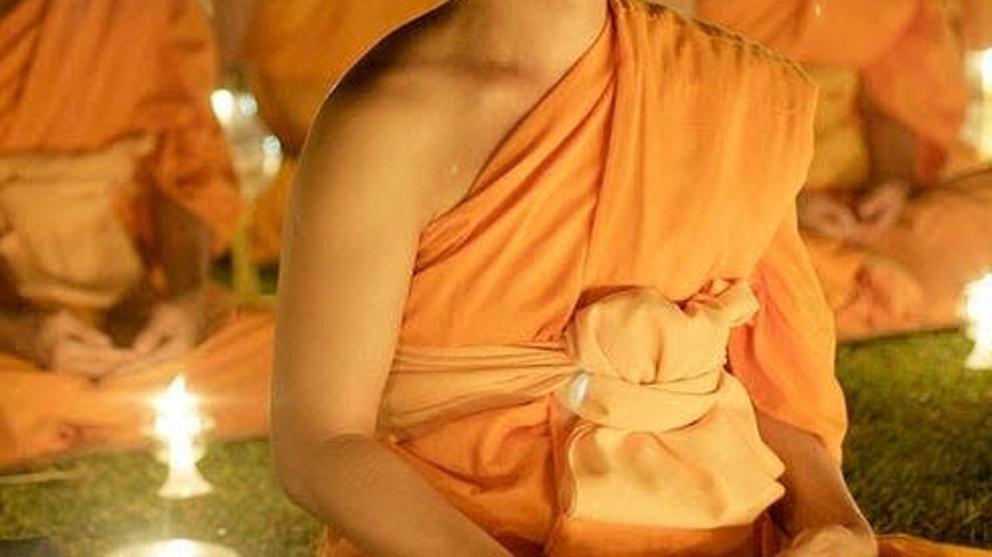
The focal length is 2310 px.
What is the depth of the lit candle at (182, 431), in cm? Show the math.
Edge pixels: (174, 379), (187, 500)
True size ≈ 30.2 cm
Size in pixels = sqrt((187 - 174)^2 + (500 - 379)^2) = 122 px
Distance from the camera = focal length * true size / size in pixels = 2310 * 30.2 / 122 = 571.8 cm
